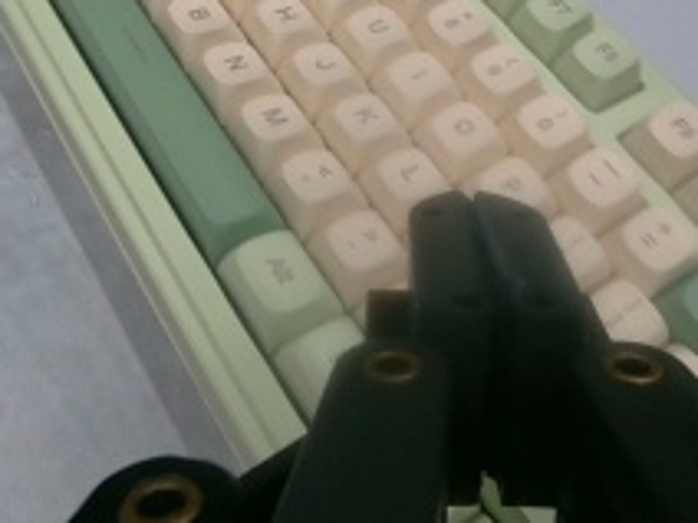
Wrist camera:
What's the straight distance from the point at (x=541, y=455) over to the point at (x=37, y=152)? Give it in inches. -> roughly 6.2 inches
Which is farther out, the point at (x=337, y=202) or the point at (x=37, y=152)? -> The point at (x=37, y=152), I'd say.
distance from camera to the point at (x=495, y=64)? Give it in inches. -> Depth: 6.9 inches.
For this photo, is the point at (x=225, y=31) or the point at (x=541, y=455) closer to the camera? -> That would be the point at (x=541, y=455).
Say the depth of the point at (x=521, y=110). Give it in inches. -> It's about 6.6 inches away.
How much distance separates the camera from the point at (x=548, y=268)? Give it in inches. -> Approximately 3.3 inches.
